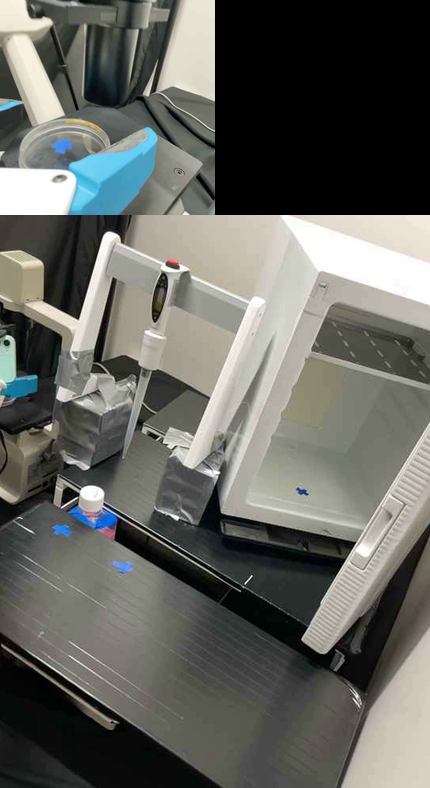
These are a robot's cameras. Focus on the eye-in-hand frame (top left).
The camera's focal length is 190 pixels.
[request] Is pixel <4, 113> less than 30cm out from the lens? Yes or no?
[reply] yes
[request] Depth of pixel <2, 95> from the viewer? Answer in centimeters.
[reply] 85.5cm, roughly.
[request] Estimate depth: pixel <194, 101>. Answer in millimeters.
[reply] 844mm from the camera.
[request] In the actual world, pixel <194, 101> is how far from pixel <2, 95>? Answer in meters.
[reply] ~0.818m
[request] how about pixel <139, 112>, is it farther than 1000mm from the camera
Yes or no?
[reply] no
